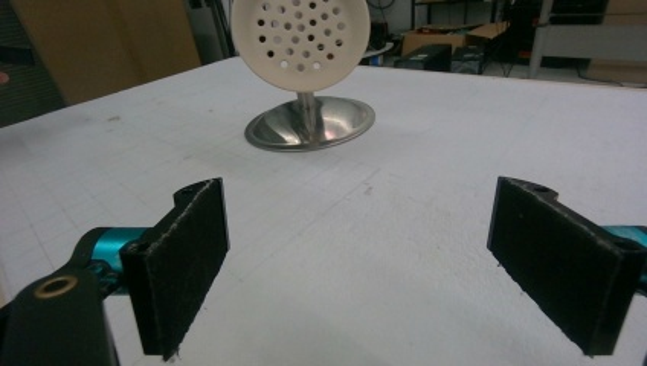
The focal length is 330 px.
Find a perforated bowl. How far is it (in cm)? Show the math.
Location: (299, 37)
Edges: (237, 46), (365, 46)
Size in the image = 365 - 237 = 128 px
Real size ~ 11.3 cm
Depth = focal length * real size / size in the image = 330 * 11.3 / 128 = 29.1 cm
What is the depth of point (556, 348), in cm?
13.5
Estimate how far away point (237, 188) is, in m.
0.275
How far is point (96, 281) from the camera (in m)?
0.059
